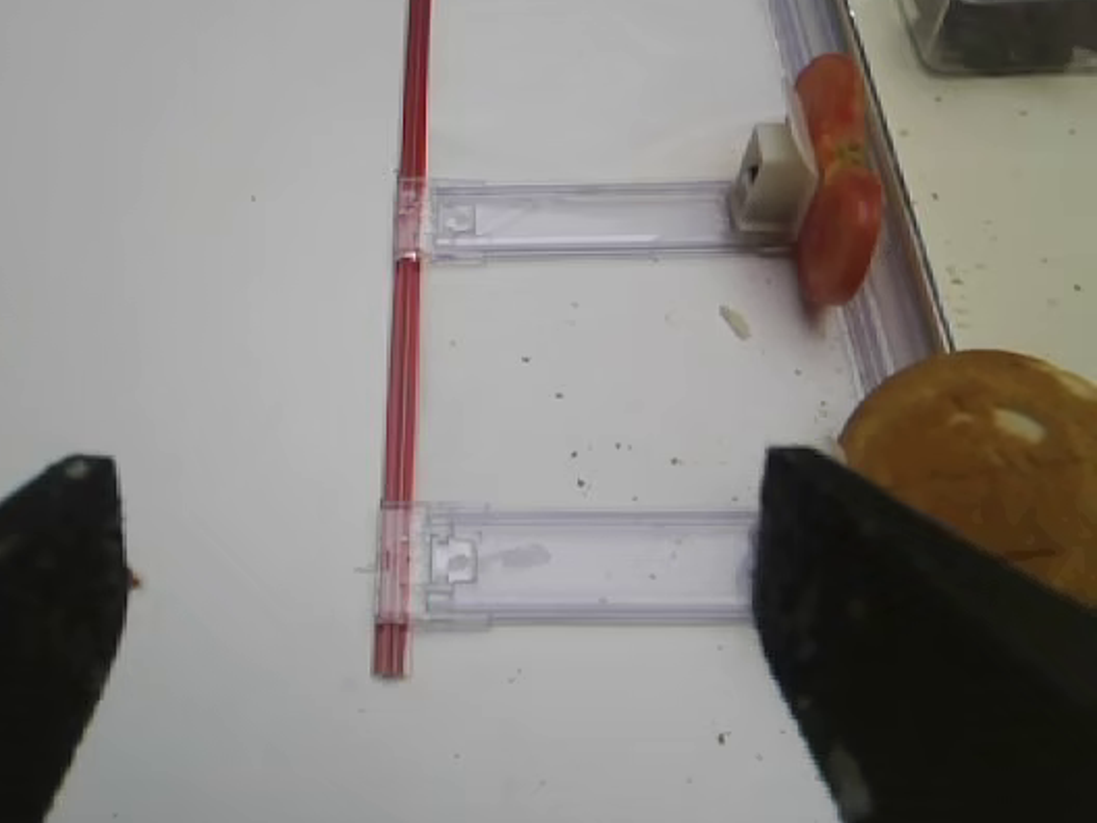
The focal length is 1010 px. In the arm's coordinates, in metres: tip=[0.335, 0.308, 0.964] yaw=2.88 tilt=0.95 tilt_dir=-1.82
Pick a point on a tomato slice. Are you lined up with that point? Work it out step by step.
Tomato slice: at (838, 210)
Spot straight below the gripper: (449, 781)
Error right in the picture ≈ 0.134 m
Error up in the picture ≈ 0.165 m
Picture right, in the arm's axes = (cos(yaw), sin(yaw)) = (cos(2.88), sin(2.88)) = (-0.966, 0.259)
Picture up, in the arm's axes = (-sin(yaw), cos(yaw)) = (-0.259, -0.966)
Move = error right * picture right + error up * picture up = 0.134 * (-0.966, 0.259) + 0.165 * (-0.259, -0.966) = (-0.172, -0.125) m
Goal = tip + move = (0.335, 0.308) + (-0.172, -0.125) = (0.163, 0.183) m
Length of the move = sqrt((-0.172)^2 + (-0.125)^2) = 0.213 m
Lined up (within 0.02 m)? 0.213 >= 0.02, so no
